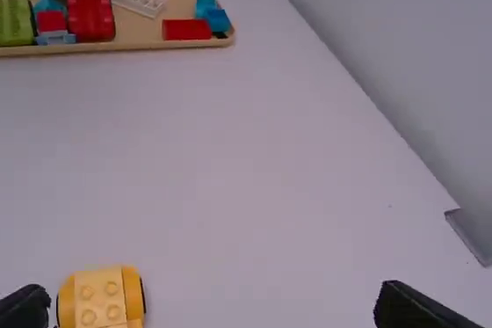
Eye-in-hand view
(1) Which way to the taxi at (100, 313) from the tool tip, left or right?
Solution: left
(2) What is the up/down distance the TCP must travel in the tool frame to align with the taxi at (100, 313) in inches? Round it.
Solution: down by 4 inches
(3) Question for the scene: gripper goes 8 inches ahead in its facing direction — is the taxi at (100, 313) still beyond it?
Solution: no
